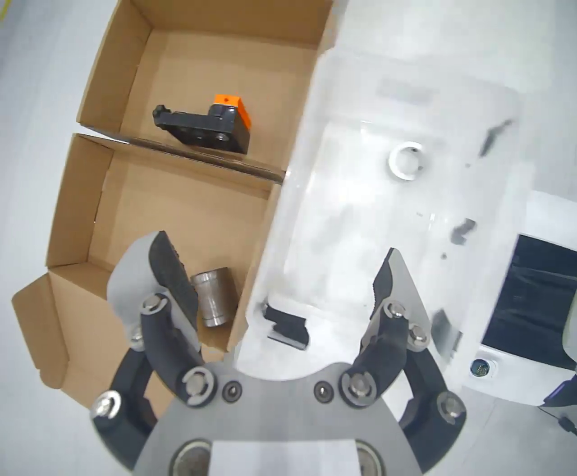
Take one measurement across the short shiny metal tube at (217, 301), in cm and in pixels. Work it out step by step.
True size ≈ 7.2 cm
Endpoints: (210, 270), (223, 325)
Apparent size = √((223 - 210)² + (325 - 270)²) = 57 px
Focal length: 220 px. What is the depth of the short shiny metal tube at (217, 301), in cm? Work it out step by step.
Depth = focal length · true size / apparent size = 220 · 7.2 / 57 = 27.8 cm
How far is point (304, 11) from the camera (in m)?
0.251
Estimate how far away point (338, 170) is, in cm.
29.3
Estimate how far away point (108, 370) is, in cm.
34.3
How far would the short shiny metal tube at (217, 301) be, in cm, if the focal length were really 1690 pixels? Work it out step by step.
Depth = focal length · true size / apparent size = 1690 · 7.2 / 57 = 213.5 cm
